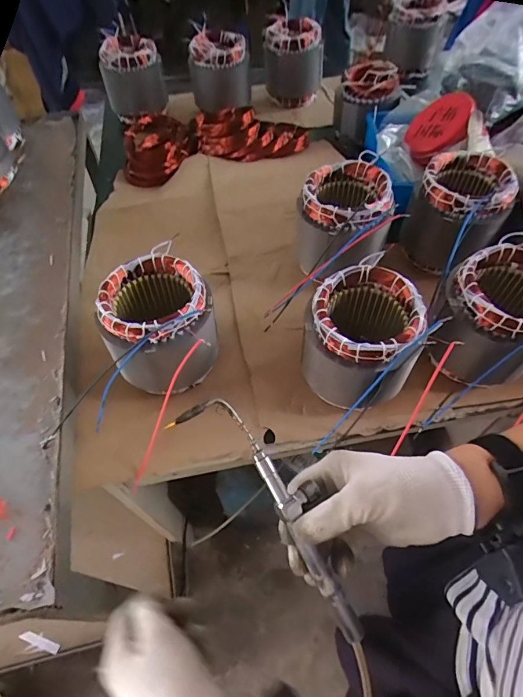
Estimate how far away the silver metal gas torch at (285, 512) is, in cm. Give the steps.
Opposite edges: (177, 417), (363, 637)
Physical size ≈ 19.8 cm
Size in pixels = √((363 − 177)² + (637 − 417)²) = 288 px
Focal length ≈ 410 px
Distance = focal length × physical size / size in pixels = 410 × 19.8 / 288 = 28.2 cm
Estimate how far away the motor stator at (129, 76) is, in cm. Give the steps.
Opposite edges: (131, 35), (131, 118)
Physical size ≈ 20.9 cm
Size in pixels = 118 − 35 = 83 px
Distance = focal length × physical size / size in pixels = 410 × 20.9 / 83 = 103.2 cm
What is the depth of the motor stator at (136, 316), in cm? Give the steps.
Opposite edges: (128, 261), (194, 386)
Physical size ≈ 20.3 cm
Size in pixels = √((194 − 128)² + (386 − 261)²) = 141 px
Distance = focal length × physical size / size in pixels = 410 × 20.3 / 141 = 59.0 cm
